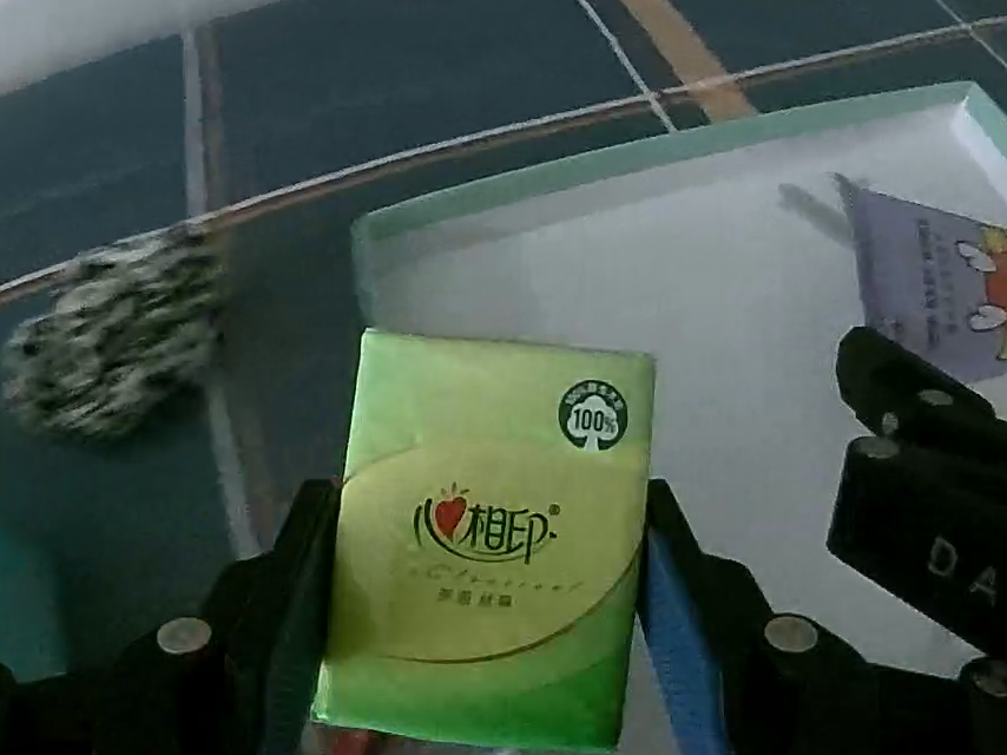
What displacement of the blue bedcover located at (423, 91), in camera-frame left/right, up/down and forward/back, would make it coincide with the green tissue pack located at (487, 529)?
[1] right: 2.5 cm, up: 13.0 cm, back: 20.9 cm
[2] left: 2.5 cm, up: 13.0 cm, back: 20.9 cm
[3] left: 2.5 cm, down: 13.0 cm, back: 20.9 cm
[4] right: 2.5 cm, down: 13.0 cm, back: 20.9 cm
[4] right: 2.5 cm, down: 13.0 cm, back: 20.9 cm
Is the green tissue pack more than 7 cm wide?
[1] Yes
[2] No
[2] No
